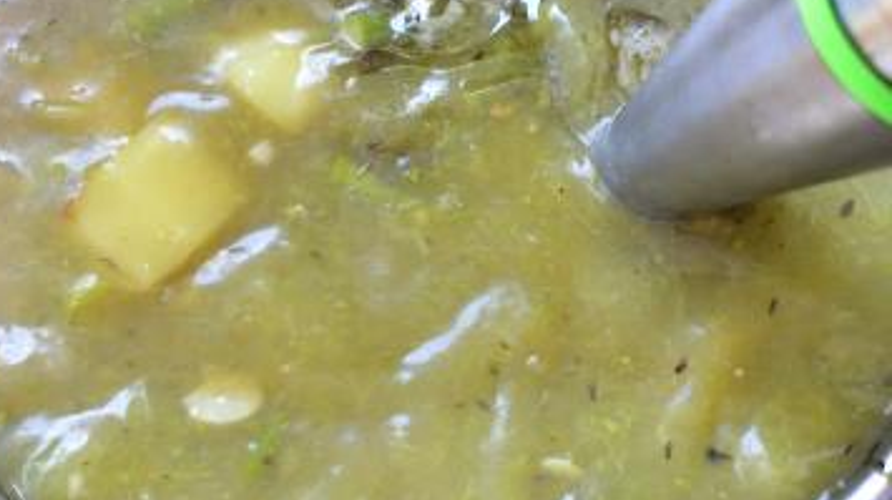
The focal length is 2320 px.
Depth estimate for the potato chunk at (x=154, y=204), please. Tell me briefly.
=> Around 49.2 centimetres.
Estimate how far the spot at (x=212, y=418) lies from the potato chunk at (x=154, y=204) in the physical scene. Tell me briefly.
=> roughly 4.7 centimetres
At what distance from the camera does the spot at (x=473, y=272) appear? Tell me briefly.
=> I'd estimate 49.1 centimetres.
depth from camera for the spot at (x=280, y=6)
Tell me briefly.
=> Roughly 51.0 centimetres from the viewpoint.
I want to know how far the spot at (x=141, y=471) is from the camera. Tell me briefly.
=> Roughly 48.0 centimetres.
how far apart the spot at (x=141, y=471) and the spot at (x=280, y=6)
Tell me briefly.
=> Straight line: 10.6 centimetres.
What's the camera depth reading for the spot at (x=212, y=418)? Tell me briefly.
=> It's about 48.3 centimetres away.
